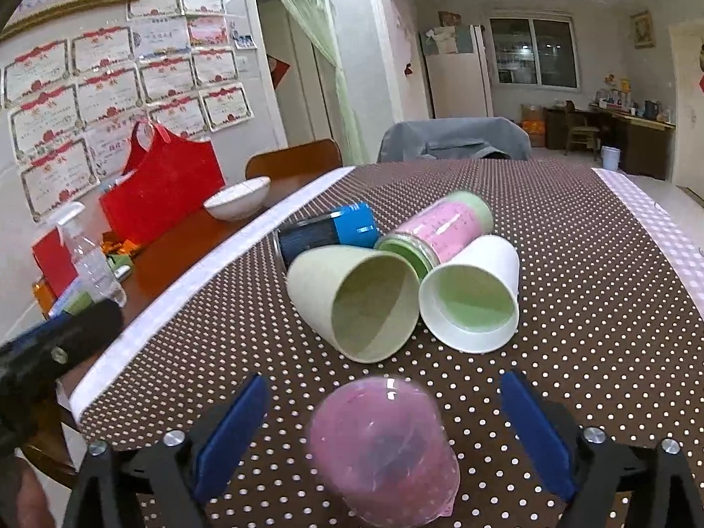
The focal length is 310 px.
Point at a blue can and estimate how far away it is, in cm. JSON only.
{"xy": [328, 232], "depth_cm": 32.1}
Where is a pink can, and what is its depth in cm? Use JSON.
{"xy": [443, 226], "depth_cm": 26.8}
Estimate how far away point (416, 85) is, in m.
2.621
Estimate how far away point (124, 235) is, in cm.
64.6
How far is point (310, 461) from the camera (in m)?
0.167
